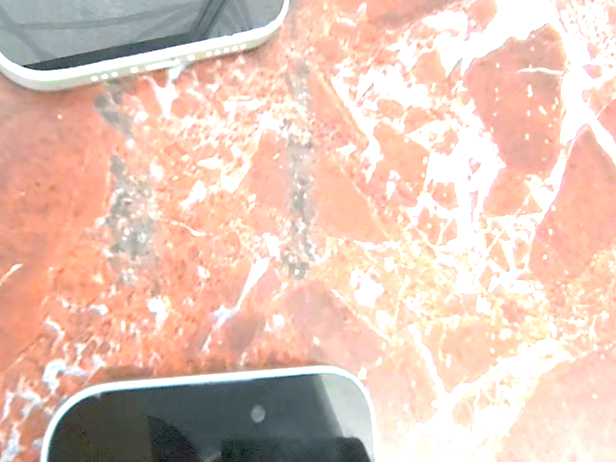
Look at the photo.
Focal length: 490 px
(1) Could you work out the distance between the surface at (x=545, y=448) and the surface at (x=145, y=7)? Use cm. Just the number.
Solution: 15.4
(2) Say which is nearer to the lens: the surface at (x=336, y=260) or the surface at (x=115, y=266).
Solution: surface at (x=115, y=266)
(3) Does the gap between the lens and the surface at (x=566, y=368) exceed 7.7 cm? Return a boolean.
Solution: true
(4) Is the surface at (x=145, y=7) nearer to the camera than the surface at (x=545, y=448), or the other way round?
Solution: surface at (x=145, y=7)
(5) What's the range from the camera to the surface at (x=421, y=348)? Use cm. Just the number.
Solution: 13.6
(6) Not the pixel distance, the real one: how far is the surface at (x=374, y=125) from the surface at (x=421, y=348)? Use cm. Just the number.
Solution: 5.8
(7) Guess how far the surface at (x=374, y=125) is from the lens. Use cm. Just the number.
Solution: 14.0
